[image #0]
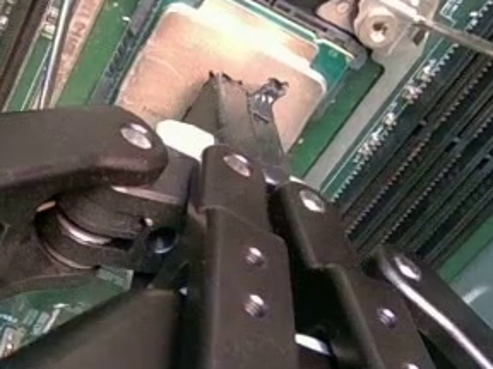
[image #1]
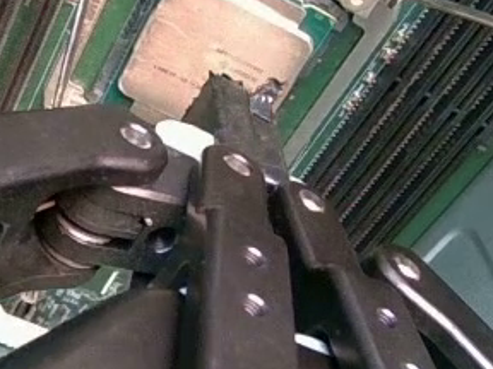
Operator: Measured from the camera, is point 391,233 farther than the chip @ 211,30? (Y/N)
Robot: Y
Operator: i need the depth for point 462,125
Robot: 20.4 cm
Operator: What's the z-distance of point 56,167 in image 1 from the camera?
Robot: 9.1 cm
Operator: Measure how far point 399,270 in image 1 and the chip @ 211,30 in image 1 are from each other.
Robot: 8.6 cm
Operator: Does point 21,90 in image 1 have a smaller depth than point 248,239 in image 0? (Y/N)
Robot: N
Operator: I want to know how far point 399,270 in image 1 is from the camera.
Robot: 11.8 cm
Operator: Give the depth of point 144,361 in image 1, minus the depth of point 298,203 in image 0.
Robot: -5.1 cm
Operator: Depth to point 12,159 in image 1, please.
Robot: 8.6 cm
